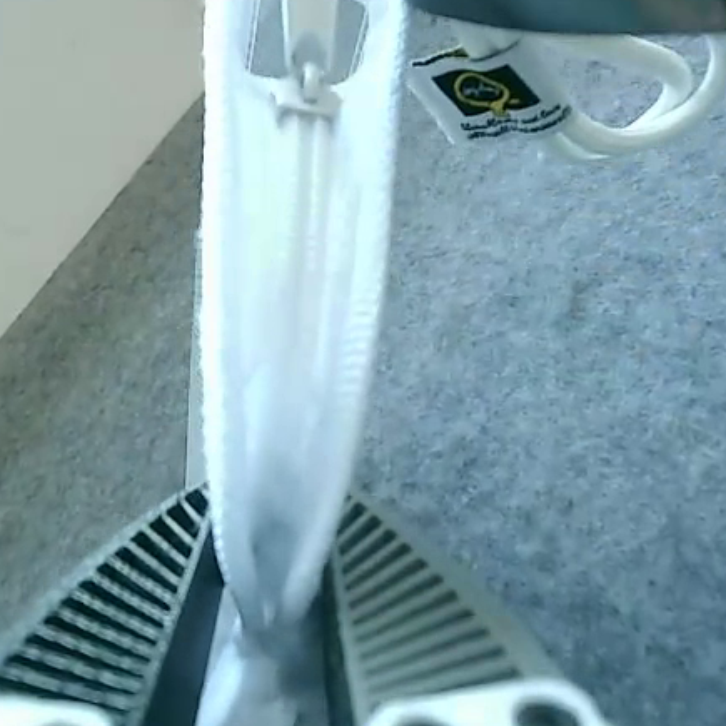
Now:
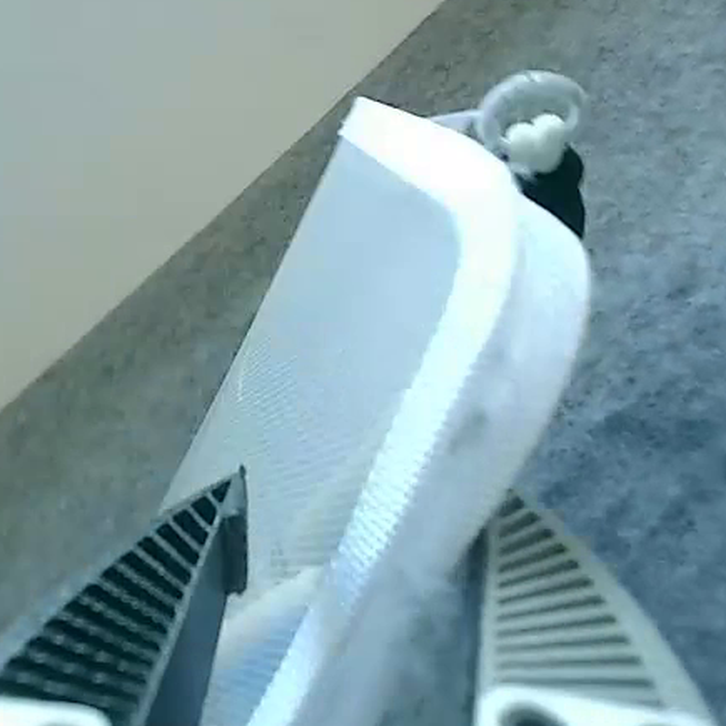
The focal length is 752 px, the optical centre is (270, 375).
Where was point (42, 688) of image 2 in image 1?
on the gripper
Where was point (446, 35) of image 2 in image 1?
[150, 175]
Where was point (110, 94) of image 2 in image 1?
out of view
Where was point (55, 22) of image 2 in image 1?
out of view
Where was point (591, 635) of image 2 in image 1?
on the gripper
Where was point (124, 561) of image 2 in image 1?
on the gripper
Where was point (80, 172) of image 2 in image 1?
out of view
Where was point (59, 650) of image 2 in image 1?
on the gripper
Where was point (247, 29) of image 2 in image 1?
out of view
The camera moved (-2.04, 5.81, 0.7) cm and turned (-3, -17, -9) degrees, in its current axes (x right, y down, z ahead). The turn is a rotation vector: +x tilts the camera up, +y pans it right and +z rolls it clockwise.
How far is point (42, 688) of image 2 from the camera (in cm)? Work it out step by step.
Same point in image 1: it moves with the camera, so can't triangulate
Estimated depth ≈ 8.3 cm
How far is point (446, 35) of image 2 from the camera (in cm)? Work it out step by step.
Same point in image 1: (150, 175)
Lens distortion: small
Corrected for the turn = (150, 175) rotated by (3, 17, 9) degrees = (411, 132)
Shift in y = 132 − 35 = 97 px
Pixels from centre = 132 − 375 = -243 px
Depth = (focal length × move down − pixels from centre × move ahead) ÷ shift = (752 × 5.81 − (-243) × 0.7) ÷ 97 = (4369.12 − (-170.1)) ÷ 97 = 4539.22 ÷ 97 = 46.8 cm
